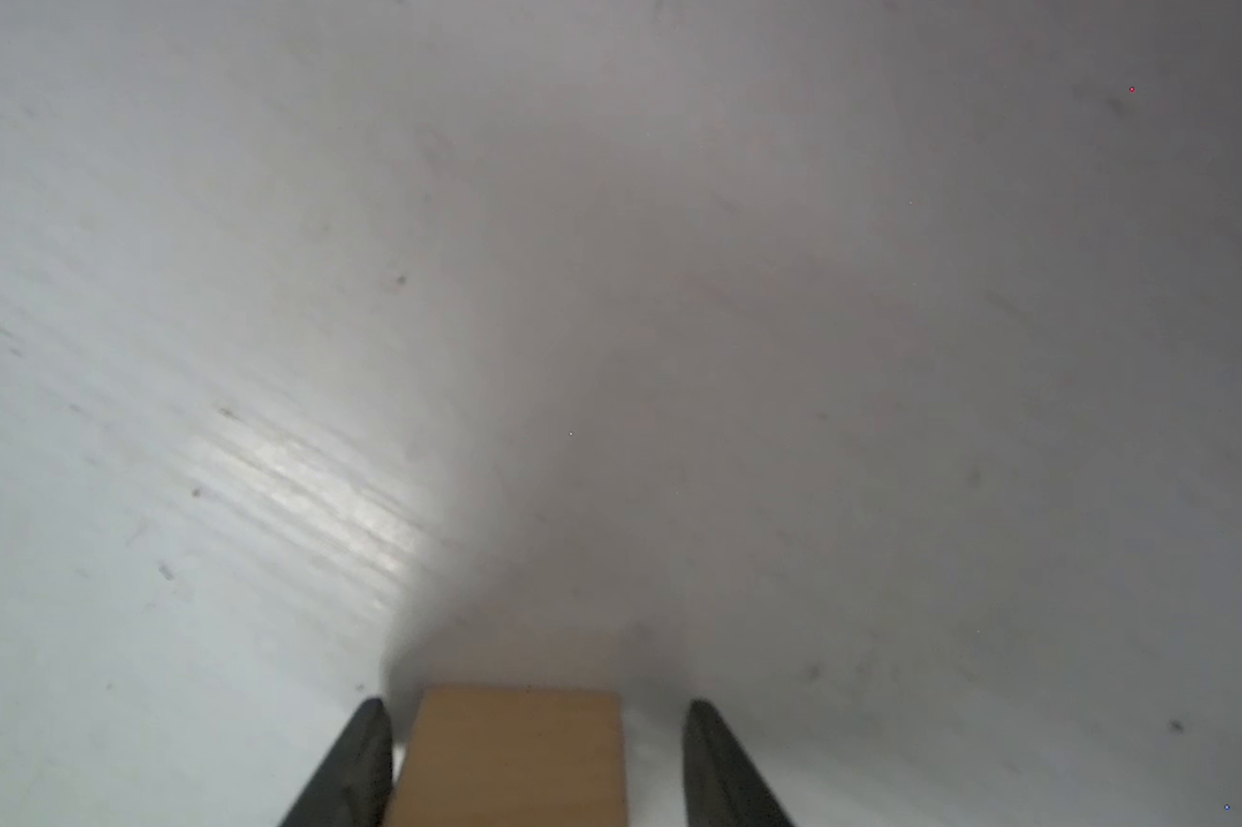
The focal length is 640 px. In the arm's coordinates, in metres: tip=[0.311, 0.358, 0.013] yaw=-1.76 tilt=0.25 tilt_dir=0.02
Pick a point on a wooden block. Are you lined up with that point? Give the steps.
Wooden block: at (510, 816)
Where the gripper would land: (543, 739)
Gap right in the picture ≈ -0.004 m
Gap up in the picture ≈ 0.005 m, ignoring height (the point only appears below the landing spot because of the viewpoint)
Picture right, in the arm's axes = (cos(yaw), sin(yaw)) = (cos(-1.76), sin(-1.76)) = (-0.188, -0.982)
Picture up, in the arm's axes = (-sin(yaw), cos(yaw)) = (0.982, -0.188)
Move = gap right × picture right + gap up × picture up = -0.004 × (-0.188, -0.982) + 0.005 × (0.982, -0.188) = (0.006, 0.003) m
Goal = tip + move = (0.311, 0.358) + (0.006, 0.003) = (0.317, 0.361) m
Length of the move = √(0.006² + 0.003²) = 0.007 m
Lined up (within 0.02 m)? 0.007 < 0.02, so yes
